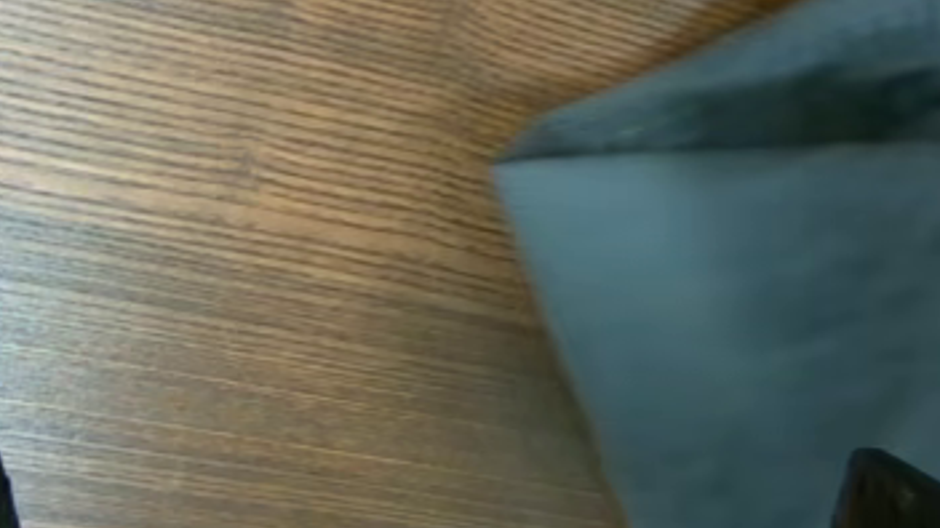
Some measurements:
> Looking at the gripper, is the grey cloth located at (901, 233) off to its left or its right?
right
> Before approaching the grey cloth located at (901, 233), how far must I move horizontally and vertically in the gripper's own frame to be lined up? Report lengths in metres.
0.119 m to the right / 0.035 m down
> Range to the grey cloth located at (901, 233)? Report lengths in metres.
roughly 0.218 m
